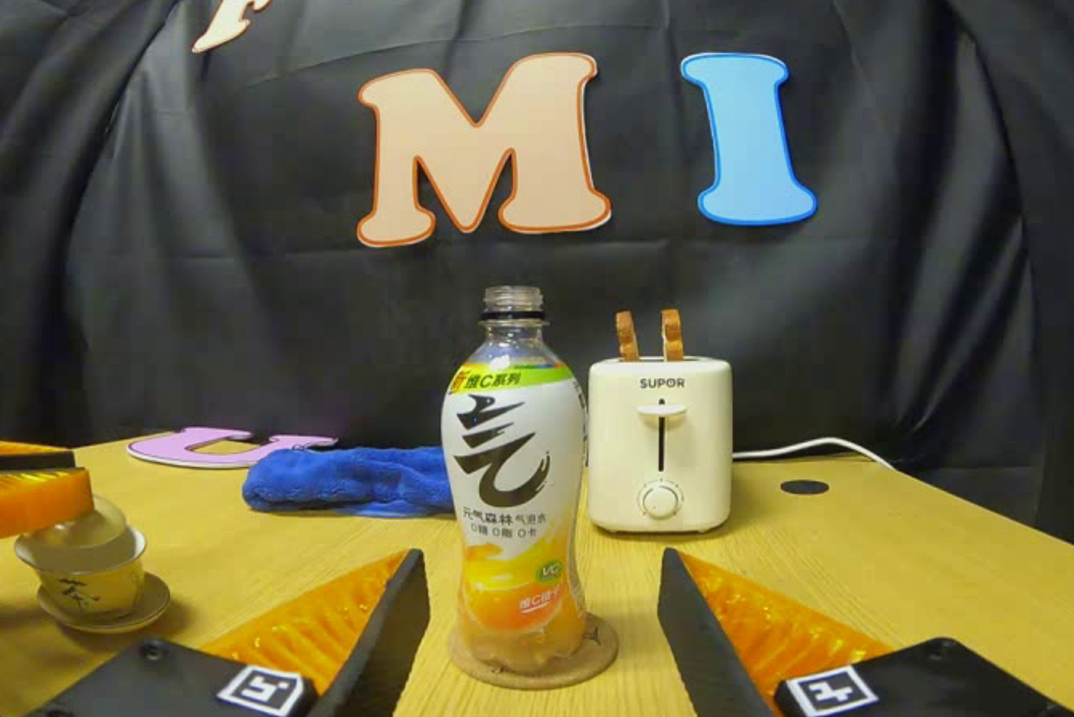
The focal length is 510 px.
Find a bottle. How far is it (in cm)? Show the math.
Position in the image: (513, 485)
Endpoints: (449, 480), (581, 479)
Span in pixels = sqrt((581 - 449)^2 + (480 - 479)^2) = 132 px
Physical span ≈ 5.6 cm
Distance = focal length * physical span / span in pixels = 510 * 5.6 / 132 = 21.6 cm
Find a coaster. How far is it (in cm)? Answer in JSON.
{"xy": [529, 676], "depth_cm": 21.5}
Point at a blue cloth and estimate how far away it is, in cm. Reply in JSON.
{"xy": [347, 478], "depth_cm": 46.7}
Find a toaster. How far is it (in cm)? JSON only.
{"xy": [659, 443], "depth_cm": 42.0}
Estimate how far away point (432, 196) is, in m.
0.748
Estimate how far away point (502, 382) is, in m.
0.204
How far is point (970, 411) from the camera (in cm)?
55.9
